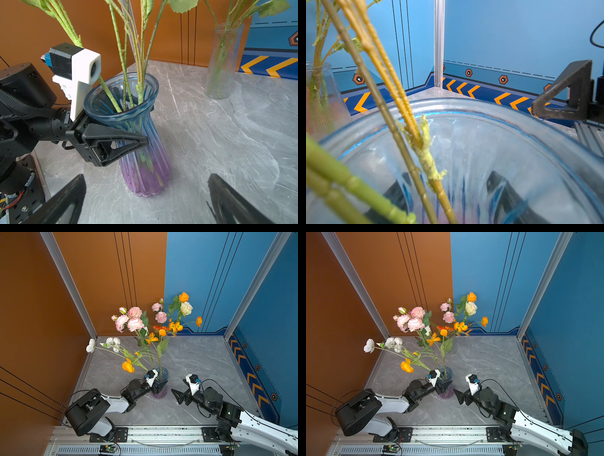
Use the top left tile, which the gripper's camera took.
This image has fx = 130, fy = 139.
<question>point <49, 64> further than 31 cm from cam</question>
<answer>No</answer>
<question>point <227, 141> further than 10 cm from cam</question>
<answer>Yes</answer>
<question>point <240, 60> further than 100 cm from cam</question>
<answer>No</answer>
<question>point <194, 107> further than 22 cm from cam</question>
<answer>Yes</answer>
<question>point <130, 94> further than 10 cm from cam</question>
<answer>Yes</answer>
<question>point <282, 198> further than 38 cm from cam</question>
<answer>No</answer>
